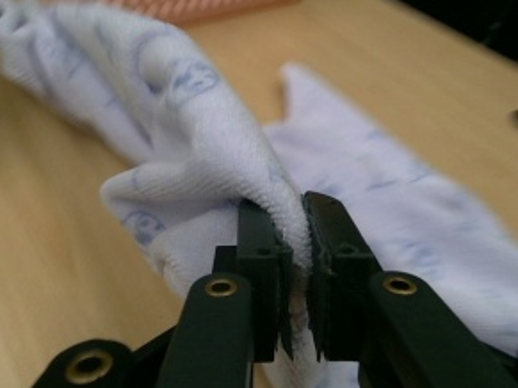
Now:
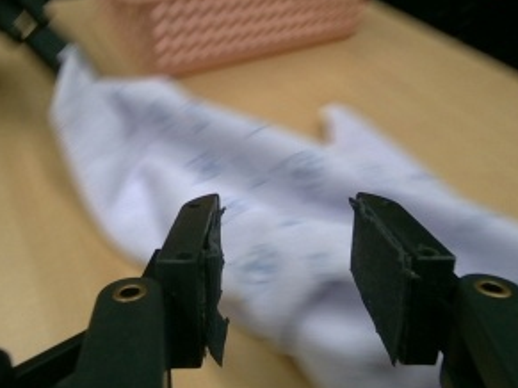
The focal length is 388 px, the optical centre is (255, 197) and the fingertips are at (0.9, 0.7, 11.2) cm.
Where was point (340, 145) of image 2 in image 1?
[298, 105]
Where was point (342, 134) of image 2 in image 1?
[300, 94]
